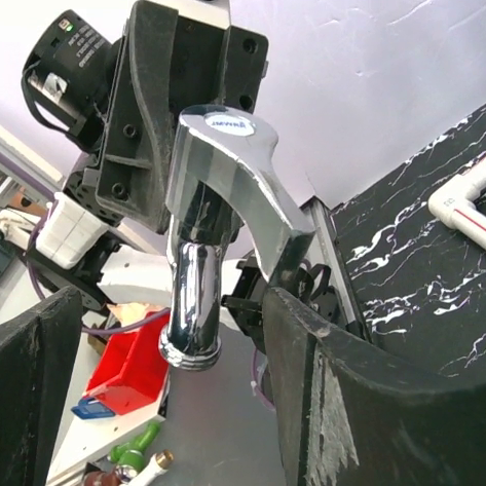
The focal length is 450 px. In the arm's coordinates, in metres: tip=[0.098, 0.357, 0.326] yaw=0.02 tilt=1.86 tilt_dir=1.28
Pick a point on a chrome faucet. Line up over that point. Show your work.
Chrome faucet: at (227, 192)
Where the gripper would land: right of the picture
Error right in the picture ≈ 0.042 m, after correcting for the viewing angle (in raw pixels, the point is left of the landing spot)
Error up in the picture ≈ -0.018 m
Picture right, in the arm's axes = (cos(yaw), sin(yaw)) = (cos(0.02), sin(0.02)) = (1.000, 0.020)
Picture up, in the arm's axes = (-sin(yaw), cos(yaw)) = (-0.020, 1.000)
Move = error right * picture right + error up * picture up = 0.042 * (1.000, 0.020) + (-0.018) * (-0.020, 1.000) = (0.042, -0.017) m
Goal = tip + move = (0.098, 0.357) + (0.042, -0.017) = (0.140, 0.340) m
Length of the move = sqrt(0.042^2 + (-0.017)^2) = 0.045 m
Lined up before the move (within 0.02 m)? 0.045 >= 0.02, so no
